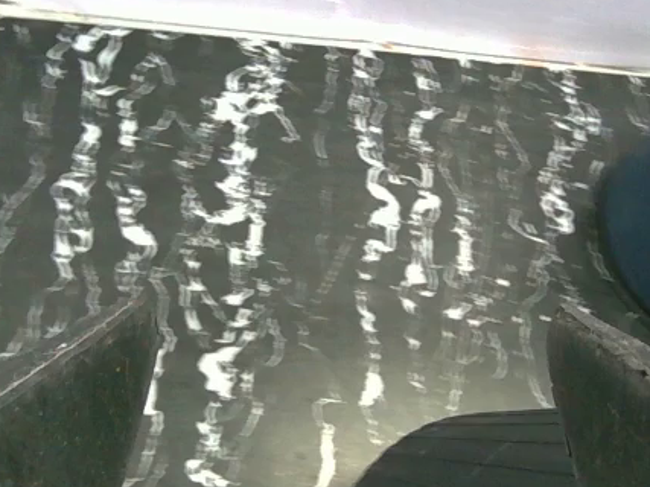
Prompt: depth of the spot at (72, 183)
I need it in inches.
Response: approximately 23.4 inches

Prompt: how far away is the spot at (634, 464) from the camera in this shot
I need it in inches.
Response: approximately 4.1 inches

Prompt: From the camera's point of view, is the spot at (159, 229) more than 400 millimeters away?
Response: yes

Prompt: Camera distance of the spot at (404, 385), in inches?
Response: approximately 21.3 inches

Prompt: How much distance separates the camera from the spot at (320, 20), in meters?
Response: approximately 0.682 meters

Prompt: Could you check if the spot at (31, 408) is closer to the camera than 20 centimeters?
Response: yes

